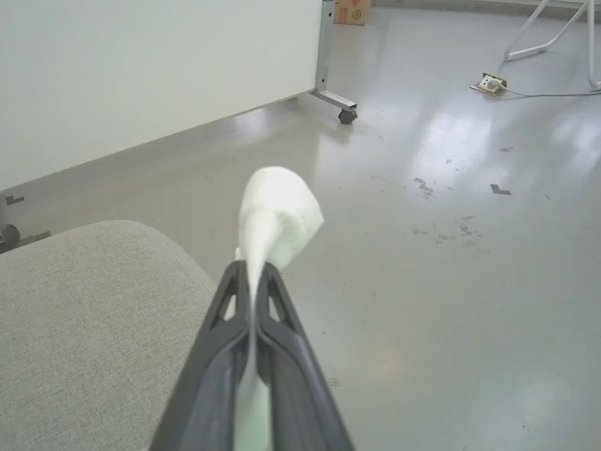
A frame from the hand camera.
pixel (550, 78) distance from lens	175.2 cm.
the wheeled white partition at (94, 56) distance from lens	85.5 cm.
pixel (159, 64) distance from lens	98.1 cm.
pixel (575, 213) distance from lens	108.1 cm.
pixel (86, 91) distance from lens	88.6 cm.
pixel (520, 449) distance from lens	62.8 cm.
